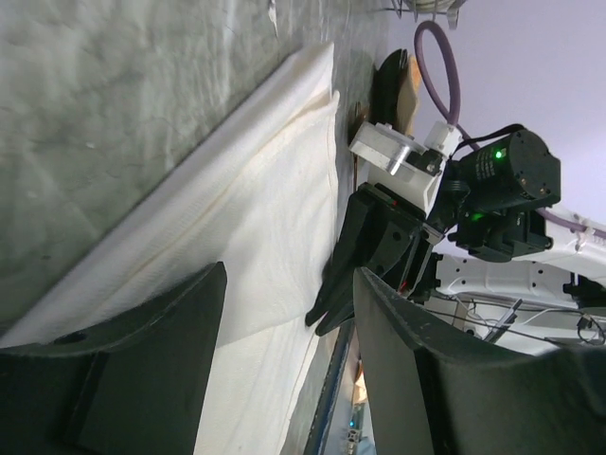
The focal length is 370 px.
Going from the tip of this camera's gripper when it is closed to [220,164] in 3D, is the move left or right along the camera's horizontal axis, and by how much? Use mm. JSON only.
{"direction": "left", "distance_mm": 24}

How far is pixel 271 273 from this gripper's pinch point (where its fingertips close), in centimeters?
6.3

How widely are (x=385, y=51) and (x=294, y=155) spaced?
57.5 cm

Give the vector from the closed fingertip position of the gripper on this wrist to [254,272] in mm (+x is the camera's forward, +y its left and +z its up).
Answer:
(41, 18, -4)

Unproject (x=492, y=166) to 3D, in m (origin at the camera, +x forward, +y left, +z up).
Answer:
(0.286, -0.149, 0.049)

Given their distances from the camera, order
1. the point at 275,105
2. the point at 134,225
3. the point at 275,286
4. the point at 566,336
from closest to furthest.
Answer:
the point at 134,225, the point at 275,105, the point at 275,286, the point at 566,336

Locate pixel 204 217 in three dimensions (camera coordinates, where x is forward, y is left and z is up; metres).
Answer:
(0.137, 0.036, 0.005)

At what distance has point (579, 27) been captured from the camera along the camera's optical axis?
64.6 cm

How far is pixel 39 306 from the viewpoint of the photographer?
8.3 cm

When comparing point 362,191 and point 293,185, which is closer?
point 293,185

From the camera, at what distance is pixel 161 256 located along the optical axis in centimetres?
11.8

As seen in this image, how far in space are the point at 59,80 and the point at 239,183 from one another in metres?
0.081

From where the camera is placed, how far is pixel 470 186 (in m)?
0.309

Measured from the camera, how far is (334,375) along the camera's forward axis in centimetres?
53.3

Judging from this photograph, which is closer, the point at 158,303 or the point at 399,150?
the point at 158,303

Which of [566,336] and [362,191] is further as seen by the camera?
[566,336]

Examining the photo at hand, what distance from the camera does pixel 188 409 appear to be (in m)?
0.108

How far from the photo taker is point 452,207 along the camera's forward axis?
328mm

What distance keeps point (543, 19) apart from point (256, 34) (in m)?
0.720

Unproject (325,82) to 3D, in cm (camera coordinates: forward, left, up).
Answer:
(21.5, -1.4, 8.5)

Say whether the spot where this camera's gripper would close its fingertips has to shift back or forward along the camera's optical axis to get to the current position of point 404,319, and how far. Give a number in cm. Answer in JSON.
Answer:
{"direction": "back", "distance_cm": 5.9}

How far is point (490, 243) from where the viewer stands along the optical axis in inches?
13.83

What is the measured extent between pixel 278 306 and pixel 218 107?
0.417 ft

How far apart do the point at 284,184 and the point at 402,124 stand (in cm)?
39.3

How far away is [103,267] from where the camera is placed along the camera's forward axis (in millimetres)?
97

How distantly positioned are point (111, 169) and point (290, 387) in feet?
0.813

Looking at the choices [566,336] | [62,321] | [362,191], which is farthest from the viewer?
[566,336]
